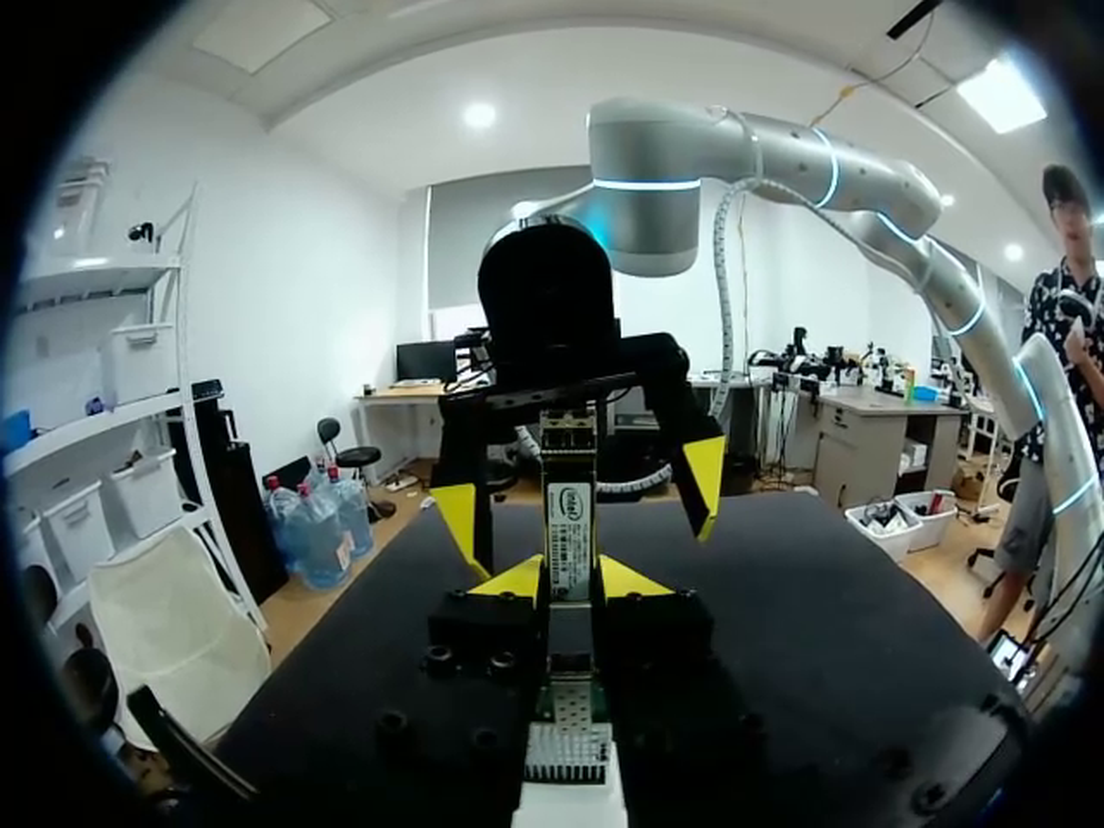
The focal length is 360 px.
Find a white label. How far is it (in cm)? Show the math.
Pixel: (570, 499)
Edges: (547, 541), (590, 541)
Size in the image = 590 - 547 = 43 px
True size ≈ 1.5 cm
Depth = focal length * true size / size in the image = 360 * 1.5 / 43 = 12.6 cm
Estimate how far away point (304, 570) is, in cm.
130.5
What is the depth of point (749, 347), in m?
2.628
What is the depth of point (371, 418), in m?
2.618
